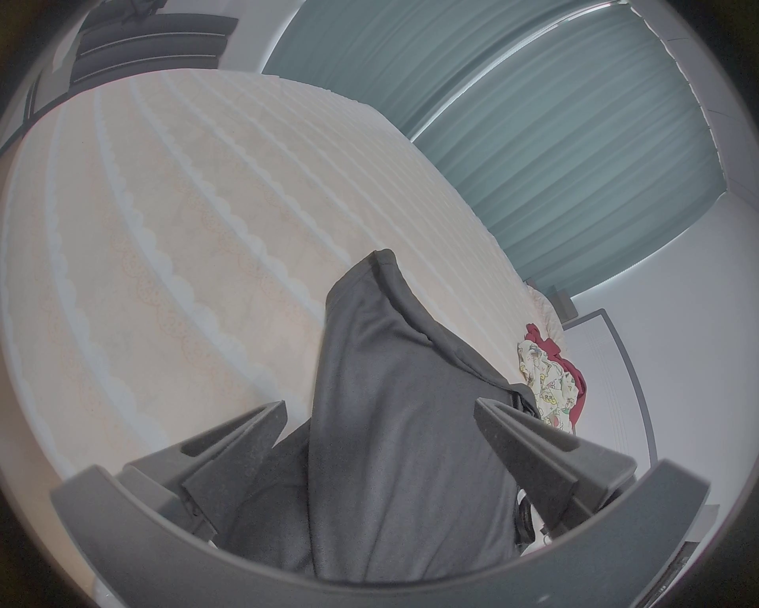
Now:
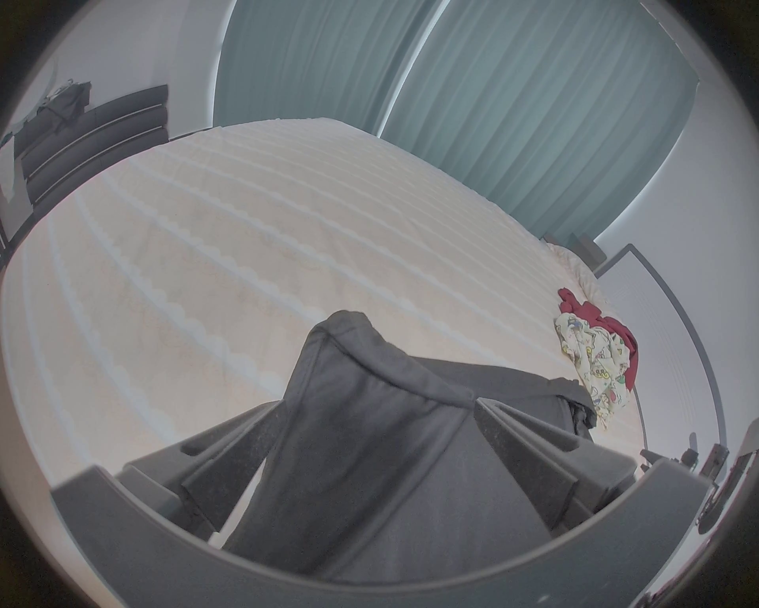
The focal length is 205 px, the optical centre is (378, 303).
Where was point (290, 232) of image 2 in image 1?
[331, 186]
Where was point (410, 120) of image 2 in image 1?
[444, 137]
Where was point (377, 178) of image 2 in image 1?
[404, 175]
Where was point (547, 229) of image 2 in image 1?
[531, 275]
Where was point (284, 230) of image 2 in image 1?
[326, 183]
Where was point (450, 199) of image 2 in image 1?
[457, 216]
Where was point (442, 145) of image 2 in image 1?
[464, 169]
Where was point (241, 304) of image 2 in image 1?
[282, 222]
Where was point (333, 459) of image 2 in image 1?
[336, 366]
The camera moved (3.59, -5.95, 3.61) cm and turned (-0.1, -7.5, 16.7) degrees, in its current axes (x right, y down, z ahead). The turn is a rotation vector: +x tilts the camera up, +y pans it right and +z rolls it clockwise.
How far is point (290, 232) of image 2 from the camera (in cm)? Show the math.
In image 1: (331, 186)
Lens distortion: too large to triangulate
Estimated depth: about 25.6 cm
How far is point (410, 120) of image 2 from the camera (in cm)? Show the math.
In image 1: (444, 137)
Lens distortion: too large to triangulate
Estimated depth: about 101.6 cm
